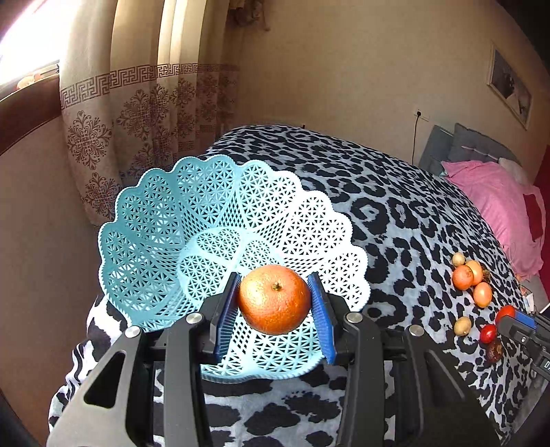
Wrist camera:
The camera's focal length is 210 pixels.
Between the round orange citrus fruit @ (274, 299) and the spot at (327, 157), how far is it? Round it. ~15 inches.
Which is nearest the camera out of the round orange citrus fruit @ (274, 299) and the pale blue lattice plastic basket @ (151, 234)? The round orange citrus fruit.
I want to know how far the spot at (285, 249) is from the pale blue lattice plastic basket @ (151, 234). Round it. ~5 inches.
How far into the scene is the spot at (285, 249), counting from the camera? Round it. ~9 inches.
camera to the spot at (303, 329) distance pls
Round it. ~6 inches.
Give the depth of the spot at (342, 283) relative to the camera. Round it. ~7 inches.
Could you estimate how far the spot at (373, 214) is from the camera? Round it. ~12 inches.
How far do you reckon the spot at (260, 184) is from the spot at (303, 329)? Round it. ~6 inches.
